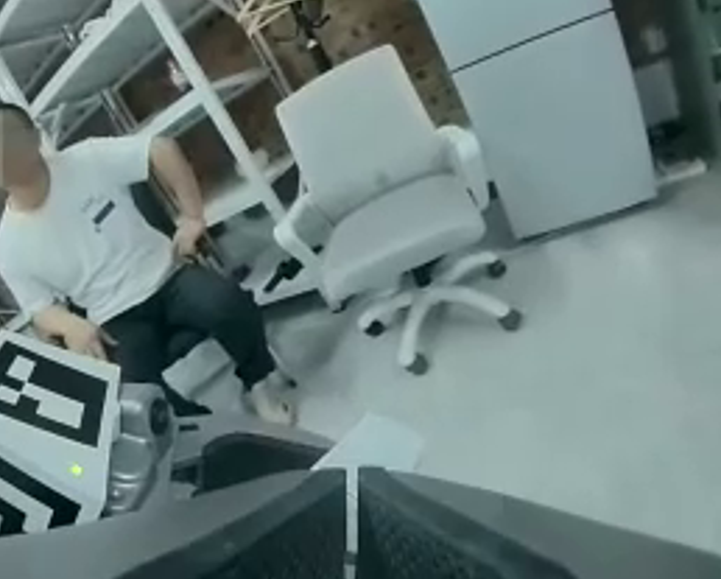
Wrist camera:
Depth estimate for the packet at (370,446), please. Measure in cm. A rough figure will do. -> 20 centimetres
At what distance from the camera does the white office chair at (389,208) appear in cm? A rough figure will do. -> 127 centimetres
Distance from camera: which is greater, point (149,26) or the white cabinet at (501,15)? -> point (149,26)
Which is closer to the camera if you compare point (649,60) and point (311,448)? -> point (311,448)
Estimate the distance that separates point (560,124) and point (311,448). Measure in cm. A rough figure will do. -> 128 centimetres
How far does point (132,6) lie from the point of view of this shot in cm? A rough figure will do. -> 116 centimetres
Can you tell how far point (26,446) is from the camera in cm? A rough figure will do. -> 12 centimetres
